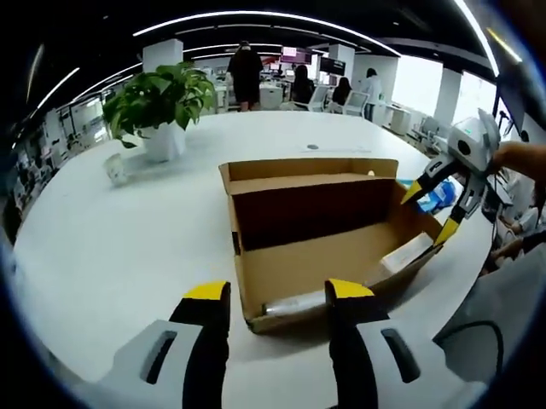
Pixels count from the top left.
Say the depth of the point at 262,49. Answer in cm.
455.1 centimetres.
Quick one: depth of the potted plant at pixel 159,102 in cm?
32.3 centimetres.
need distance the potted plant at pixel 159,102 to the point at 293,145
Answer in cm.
43.6 centimetres.
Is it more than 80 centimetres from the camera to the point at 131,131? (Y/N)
N.
